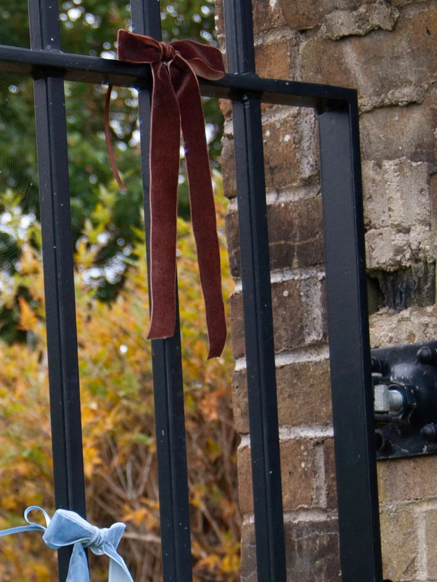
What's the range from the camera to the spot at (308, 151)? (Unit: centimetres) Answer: Around 136.8 centimetres.
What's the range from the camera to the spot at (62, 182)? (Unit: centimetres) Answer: Around 110.2 centimetres.
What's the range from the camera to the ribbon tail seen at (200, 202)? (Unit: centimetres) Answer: Around 115.5 centimetres.
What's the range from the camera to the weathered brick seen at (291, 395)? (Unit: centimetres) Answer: Around 136.9 centimetres.
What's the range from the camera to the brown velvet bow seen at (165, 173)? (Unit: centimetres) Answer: Around 113.2 centimetres.
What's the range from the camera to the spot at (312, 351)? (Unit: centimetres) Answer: Around 135.9 centimetres.
